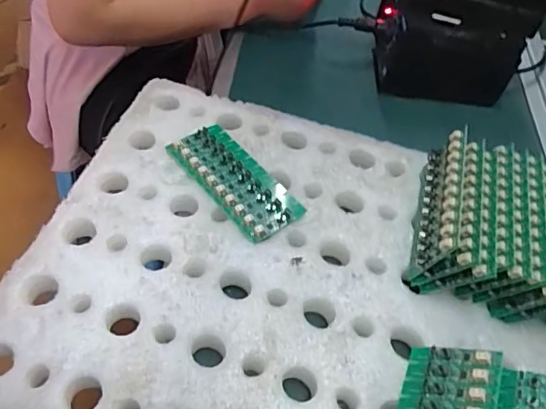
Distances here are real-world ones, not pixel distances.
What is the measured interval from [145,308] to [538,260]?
11.77 inches

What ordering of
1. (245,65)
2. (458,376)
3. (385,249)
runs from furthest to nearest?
(245,65), (385,249), (458,376)

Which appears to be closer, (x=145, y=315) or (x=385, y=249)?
(x=145, y=315)

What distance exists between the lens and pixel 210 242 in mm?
432

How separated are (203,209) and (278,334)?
5.28 inches

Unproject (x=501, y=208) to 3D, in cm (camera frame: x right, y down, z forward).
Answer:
(18.5, 0.4, 43.3)

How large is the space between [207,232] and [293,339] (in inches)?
4.68

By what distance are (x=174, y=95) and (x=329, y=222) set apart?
0.728ft

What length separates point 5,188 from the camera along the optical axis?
142.7cm

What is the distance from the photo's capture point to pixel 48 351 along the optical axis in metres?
0.352

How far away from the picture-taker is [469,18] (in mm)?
597

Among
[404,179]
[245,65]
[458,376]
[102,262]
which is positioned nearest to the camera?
[458,376]

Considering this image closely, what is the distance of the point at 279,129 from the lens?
1.744 ft

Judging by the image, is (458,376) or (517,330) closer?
(458,376)

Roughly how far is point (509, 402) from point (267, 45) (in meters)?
0.512

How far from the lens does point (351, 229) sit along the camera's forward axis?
0.463 metres

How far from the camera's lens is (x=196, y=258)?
42.1cm

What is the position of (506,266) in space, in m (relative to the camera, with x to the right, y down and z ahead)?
(0.174, 0.047, 0.398)

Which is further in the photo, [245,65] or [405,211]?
[245,65]

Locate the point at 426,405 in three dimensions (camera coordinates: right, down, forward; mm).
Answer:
(104, 136, 351)

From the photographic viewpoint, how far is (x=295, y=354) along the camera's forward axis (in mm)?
378

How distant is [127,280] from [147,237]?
4.6 centimetres

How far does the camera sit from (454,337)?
409 millimetres
